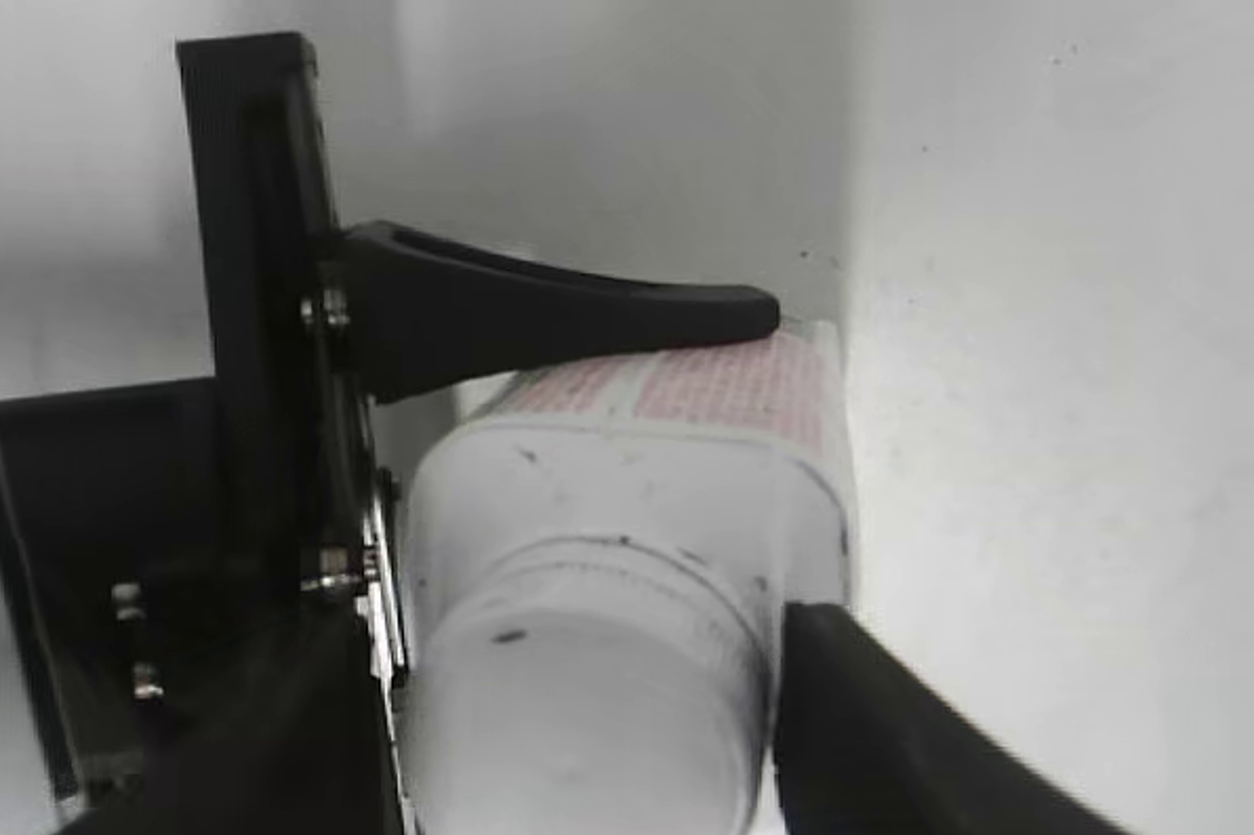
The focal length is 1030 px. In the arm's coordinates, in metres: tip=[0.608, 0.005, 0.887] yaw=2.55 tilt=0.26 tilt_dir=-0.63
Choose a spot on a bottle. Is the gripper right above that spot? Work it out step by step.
Bottle: pixel (615, 526)
Going straight down, the gripper lands at: (575, 682)
Offset right in the image ≈ 0.004 m
Offset up in the image ≈ 0.019 m
Image right, in the arm's axes = (cos(yaw), sin(yaw)) = (cos(2.55), sin(2.55)) = (-0.830, 0.558)
Image up, in the arm's axes = (-sin(yaw), cos(yaw)) = (-0.558, -0.830)
Move = offset right × image right + offset up × image up = 0.004 × (-0.830, 0.558) + 0.019 × (-0.558, -0.830) = (-0.014, -0.014) m
Target = tip + move = (0.608, 0.005) + (-0.014, -0.014) = (0.594, -0.009) m
Length of the move = √((-0.014)² + (-0.014)²) = 0.01980 m
Lined up (within 0.02 m)? 0.01980 < 0.02, so yes
